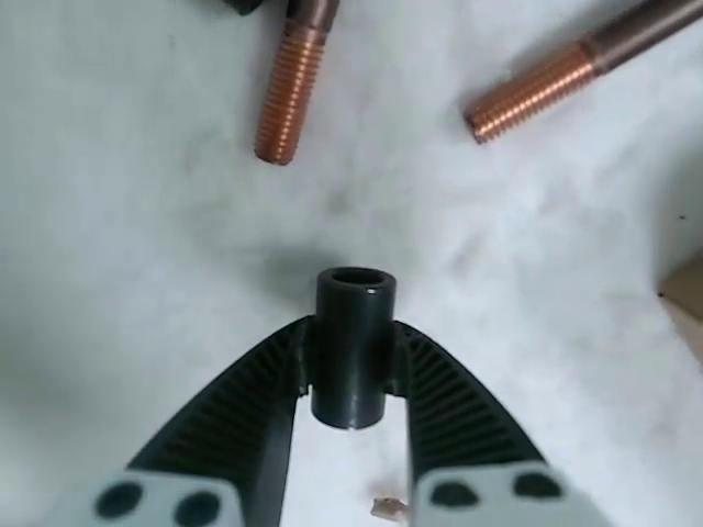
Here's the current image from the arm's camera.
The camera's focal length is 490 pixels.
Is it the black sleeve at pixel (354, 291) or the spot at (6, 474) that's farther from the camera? The spot at (6, 474) is deeper.
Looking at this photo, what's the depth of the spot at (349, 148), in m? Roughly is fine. Close to 0.12 meters.
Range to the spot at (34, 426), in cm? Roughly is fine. Its depth is about 16 centimeters.
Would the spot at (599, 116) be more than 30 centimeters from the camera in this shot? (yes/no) No.
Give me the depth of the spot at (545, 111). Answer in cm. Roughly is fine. About 12 centimeters.
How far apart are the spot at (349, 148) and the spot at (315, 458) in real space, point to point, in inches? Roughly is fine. I'd say 4 inches.
